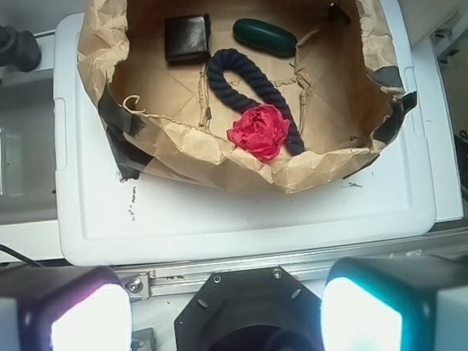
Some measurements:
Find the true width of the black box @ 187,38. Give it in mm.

approximately 45 mm

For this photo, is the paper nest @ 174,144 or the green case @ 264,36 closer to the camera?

the paper nest

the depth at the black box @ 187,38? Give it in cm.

approximately 27 cm

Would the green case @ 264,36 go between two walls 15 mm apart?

no

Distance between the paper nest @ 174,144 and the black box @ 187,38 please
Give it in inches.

approximately 6 in

